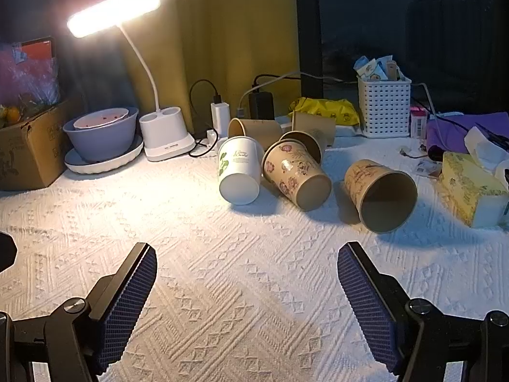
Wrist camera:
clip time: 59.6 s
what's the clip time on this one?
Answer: The clip time is 59.6 s.
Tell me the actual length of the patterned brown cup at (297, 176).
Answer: around 10 centimetres
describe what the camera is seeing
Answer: A robot gripper's two jaws reach over a table with a white textured cloth, with paper cups lying about and assorted household items along the back.
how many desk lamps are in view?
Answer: one
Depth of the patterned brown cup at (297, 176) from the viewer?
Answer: around 35 centimetres
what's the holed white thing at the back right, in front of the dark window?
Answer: a small white basket
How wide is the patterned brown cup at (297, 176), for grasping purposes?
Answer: around 6 centimetres
